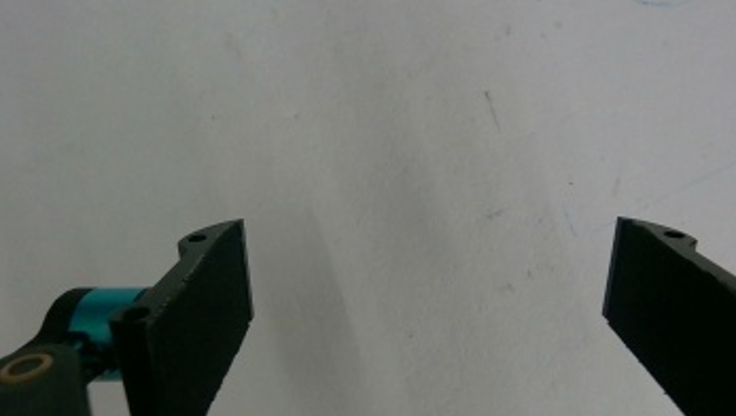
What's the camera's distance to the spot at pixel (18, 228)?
Estimated at 0.144 metres.
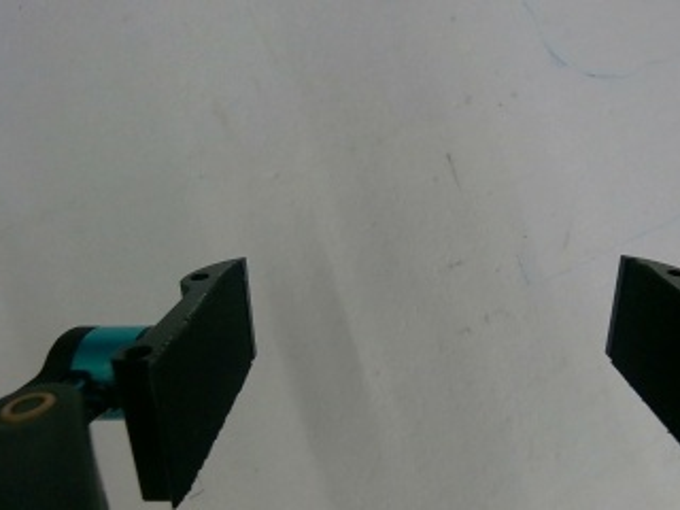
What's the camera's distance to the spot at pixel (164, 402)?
Estimated at 0.066 metres.
